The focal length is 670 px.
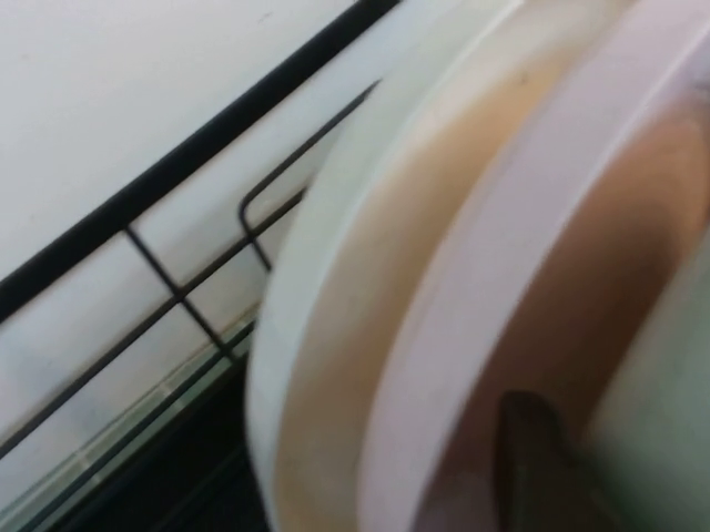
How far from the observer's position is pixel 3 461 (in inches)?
10.72

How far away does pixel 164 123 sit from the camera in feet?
0.789

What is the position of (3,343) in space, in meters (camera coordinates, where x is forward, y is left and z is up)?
(0.245, 0.127, -0.026)

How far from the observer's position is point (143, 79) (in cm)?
22.6

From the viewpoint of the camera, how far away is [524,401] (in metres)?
0.108

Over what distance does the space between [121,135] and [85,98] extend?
18 mm

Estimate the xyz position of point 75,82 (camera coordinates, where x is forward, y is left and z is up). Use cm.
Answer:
(21.2, 8.7, 5.9)

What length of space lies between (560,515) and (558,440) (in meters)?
0.020

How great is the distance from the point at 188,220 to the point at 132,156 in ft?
0.124

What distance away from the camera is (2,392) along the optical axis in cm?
25.8

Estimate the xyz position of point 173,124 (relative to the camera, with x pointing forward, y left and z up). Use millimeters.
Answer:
(243, 66, 53)

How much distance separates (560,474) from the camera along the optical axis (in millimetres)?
84

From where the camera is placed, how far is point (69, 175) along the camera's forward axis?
0.226 metres

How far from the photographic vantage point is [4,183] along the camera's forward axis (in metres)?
0.213

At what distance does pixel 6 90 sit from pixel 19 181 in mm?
30

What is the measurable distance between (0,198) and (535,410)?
18.3 cm

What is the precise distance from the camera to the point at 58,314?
25.3 cm
